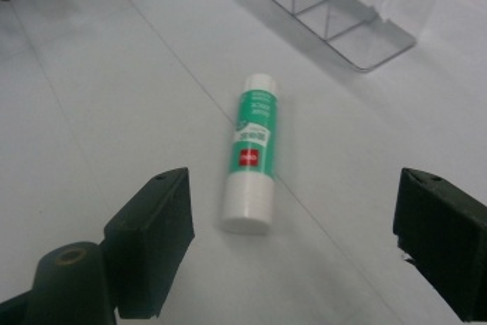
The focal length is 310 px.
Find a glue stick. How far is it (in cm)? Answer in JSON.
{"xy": [249, 178], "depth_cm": 15.5}
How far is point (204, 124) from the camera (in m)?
0.207
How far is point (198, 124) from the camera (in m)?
0.207
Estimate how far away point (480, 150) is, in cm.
18.4
